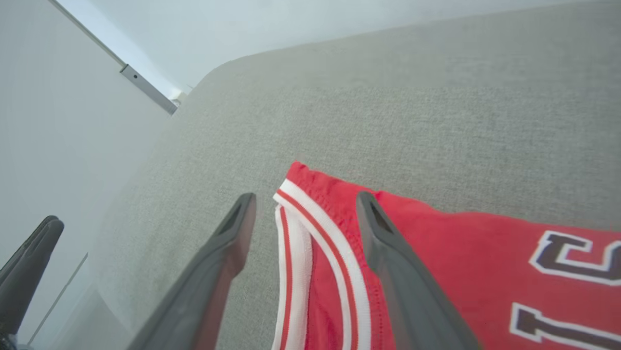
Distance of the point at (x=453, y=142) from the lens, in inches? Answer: 7.6
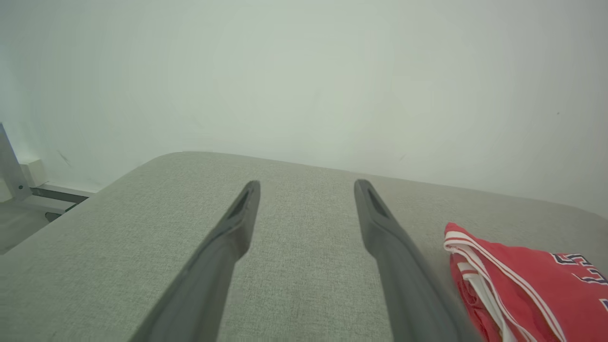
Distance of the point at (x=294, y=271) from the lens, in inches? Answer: 9.6
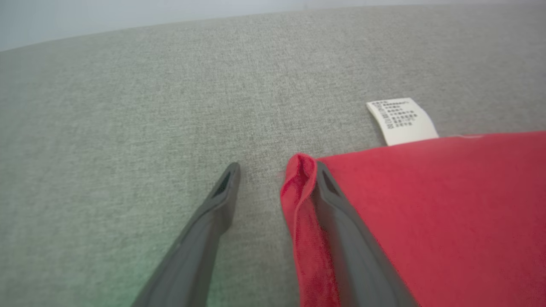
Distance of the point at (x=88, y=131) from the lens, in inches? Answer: 4.2
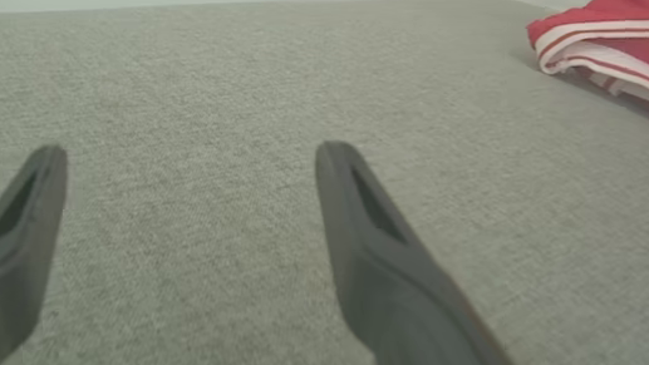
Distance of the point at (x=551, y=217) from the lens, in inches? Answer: 8.9
